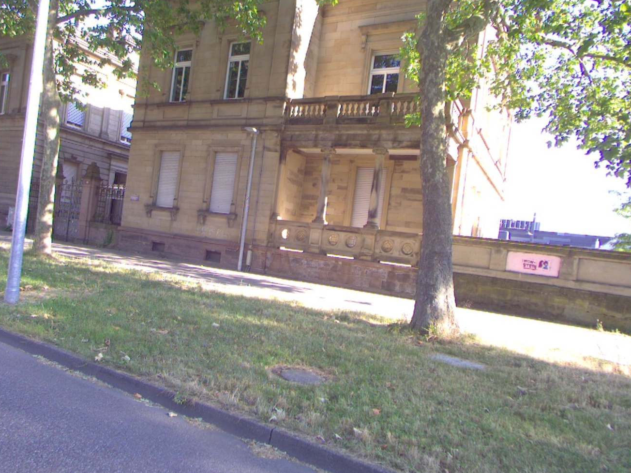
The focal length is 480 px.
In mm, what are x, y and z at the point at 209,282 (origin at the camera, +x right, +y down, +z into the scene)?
(-2619, 1092, 11569)

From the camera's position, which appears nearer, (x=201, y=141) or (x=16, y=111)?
(x=201, y=141)

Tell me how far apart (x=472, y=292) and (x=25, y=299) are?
411 inches

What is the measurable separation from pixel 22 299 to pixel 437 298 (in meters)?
6.37

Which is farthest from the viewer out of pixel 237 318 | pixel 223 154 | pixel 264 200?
pixel 223 154

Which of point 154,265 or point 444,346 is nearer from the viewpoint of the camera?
point 444,346

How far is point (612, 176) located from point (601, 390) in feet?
18.4

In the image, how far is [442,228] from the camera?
7.71 m

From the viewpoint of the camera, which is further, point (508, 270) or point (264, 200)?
point (264, 200)

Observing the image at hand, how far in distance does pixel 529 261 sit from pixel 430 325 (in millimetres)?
6069

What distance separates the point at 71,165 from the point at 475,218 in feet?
65.5

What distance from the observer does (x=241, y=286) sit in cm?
1153

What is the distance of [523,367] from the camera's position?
663 cm

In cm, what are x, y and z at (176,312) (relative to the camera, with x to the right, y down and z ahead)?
(-211, 110, 701)

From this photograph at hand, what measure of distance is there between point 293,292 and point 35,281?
18.9 feet

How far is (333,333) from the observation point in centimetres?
714

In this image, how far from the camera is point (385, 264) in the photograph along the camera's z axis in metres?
13.7

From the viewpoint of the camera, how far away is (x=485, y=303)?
12765 mm

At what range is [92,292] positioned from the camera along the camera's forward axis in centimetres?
803

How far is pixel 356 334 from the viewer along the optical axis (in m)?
7.32

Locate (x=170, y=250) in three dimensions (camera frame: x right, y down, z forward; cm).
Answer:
(-534, 49, 1709)

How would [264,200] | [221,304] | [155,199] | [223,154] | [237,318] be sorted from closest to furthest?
[237,318]
[221,304]
[264,200]
[223,154]
[155,199]

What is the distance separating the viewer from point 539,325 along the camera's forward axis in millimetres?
11019
